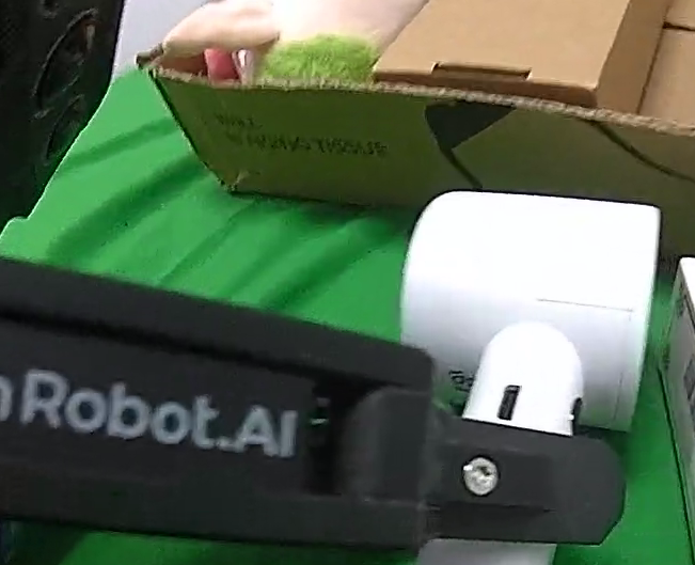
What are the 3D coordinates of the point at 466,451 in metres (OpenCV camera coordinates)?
(0.016, 0.022, 0.084)

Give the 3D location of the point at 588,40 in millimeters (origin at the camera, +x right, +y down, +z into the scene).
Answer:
(77, -86, 202)

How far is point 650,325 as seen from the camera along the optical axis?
0.189 metres

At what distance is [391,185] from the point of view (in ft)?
0.820

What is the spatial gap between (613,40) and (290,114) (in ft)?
0.381

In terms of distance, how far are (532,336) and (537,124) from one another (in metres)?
0.089

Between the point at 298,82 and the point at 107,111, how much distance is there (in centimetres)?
32.2

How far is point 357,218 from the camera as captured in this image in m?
0.262

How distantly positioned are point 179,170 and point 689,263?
0.254 m

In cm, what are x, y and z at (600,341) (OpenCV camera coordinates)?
(5.2, 1.1, 12.7)

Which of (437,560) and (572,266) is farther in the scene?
(572,266)

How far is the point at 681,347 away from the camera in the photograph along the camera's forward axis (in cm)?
14.9

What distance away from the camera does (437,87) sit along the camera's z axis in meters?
0.211

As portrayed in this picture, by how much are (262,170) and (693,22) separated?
0.774ft

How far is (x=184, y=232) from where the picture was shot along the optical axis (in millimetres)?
284

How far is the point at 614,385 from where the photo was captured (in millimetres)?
128

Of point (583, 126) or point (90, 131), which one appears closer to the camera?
point (583, 126)

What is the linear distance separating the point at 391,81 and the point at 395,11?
46 mm

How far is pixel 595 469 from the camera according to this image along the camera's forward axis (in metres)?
0.100

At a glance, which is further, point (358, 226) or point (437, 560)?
point (358, 226)

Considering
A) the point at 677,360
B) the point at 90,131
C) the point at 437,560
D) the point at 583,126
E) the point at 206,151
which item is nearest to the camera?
the point at 437,560

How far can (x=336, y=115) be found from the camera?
230mm

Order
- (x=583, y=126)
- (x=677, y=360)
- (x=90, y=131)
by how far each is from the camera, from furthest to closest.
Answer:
(x=90, y=131) > (x=583, y=126) > (x=677, y=360)
